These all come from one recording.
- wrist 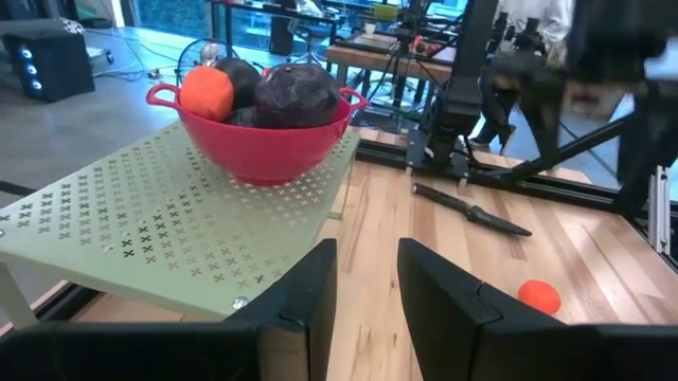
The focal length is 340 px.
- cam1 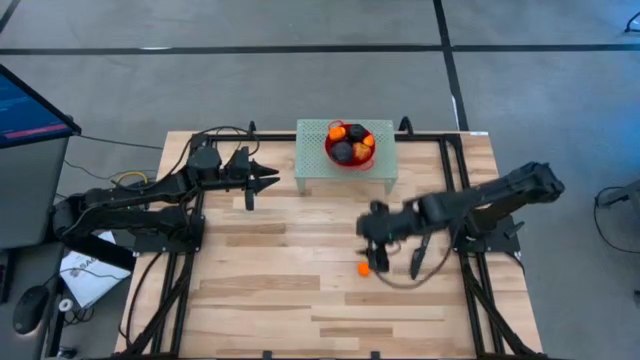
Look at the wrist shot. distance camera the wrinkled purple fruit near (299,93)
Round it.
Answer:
10 inches.
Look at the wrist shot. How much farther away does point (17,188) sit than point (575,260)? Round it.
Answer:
51 inches.
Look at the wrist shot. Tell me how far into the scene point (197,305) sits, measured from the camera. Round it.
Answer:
8 inches.
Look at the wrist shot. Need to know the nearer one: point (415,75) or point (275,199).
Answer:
Point (275,199).
